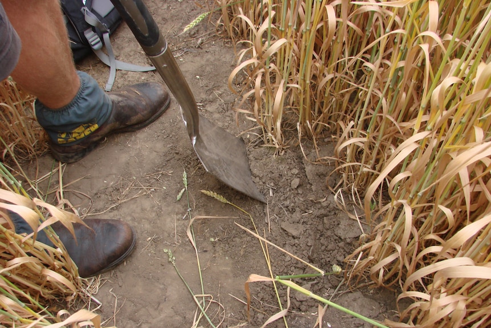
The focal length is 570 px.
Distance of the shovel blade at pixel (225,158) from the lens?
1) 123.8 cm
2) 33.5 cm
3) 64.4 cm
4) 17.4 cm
1)
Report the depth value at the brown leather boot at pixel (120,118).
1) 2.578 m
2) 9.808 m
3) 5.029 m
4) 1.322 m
4)
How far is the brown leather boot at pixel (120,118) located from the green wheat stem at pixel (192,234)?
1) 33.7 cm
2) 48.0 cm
1)
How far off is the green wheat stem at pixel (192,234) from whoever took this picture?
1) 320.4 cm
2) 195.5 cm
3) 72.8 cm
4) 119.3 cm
4)
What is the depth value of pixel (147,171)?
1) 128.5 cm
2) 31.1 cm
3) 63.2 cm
1)
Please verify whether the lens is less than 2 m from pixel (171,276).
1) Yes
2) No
1)
